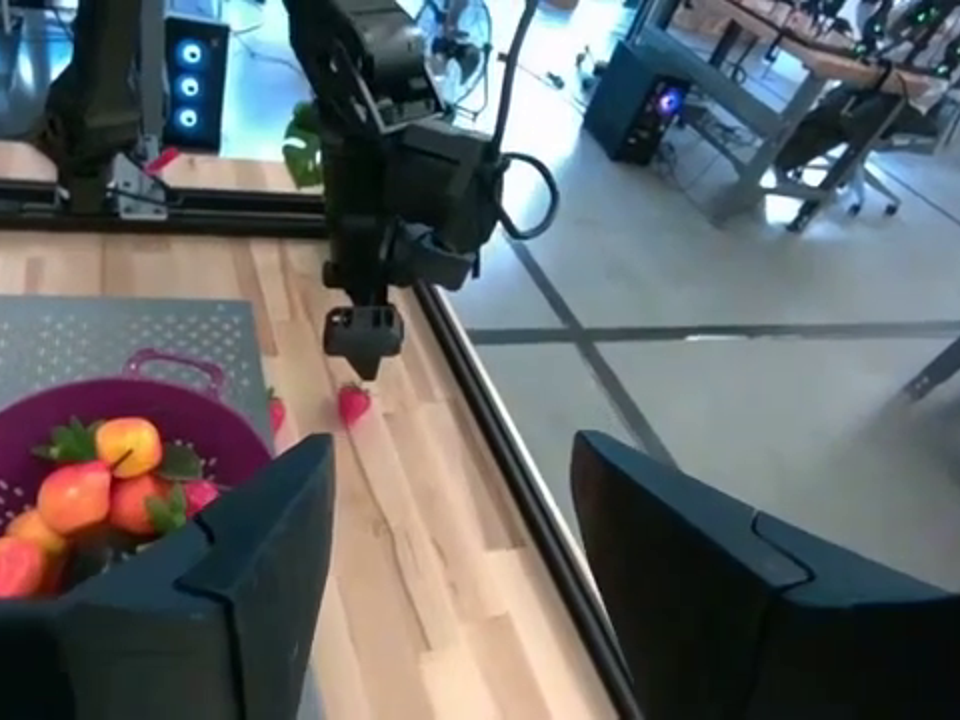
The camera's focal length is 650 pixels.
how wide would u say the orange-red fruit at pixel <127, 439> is It measures about 29 mm.
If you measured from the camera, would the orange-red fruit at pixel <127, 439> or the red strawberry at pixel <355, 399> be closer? The orange-red fruit, I think.
